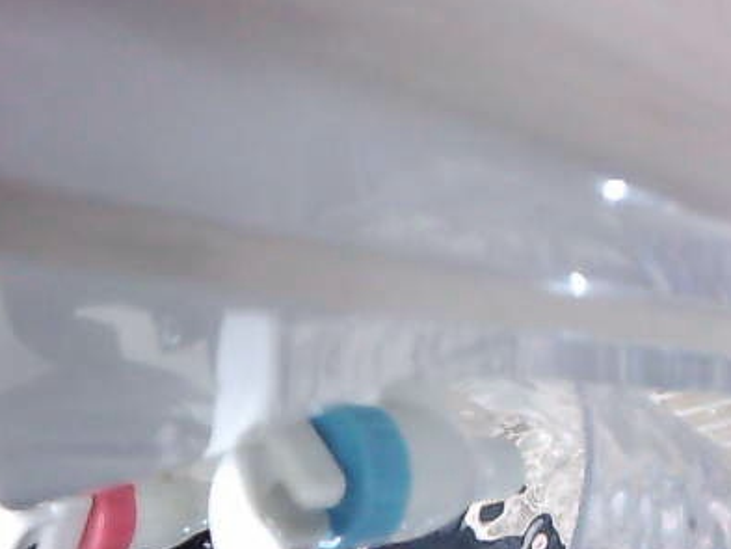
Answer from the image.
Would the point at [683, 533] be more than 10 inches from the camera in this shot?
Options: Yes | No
No
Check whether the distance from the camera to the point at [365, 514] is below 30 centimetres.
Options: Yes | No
Yes
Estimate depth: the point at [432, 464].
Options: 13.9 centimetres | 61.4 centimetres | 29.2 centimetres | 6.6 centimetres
13.9 centimetres
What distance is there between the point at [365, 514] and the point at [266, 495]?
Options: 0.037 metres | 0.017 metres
0.017 metres
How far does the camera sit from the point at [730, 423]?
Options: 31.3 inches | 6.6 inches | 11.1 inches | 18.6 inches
11.1 inches
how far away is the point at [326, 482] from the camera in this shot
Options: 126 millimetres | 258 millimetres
126 millimetres
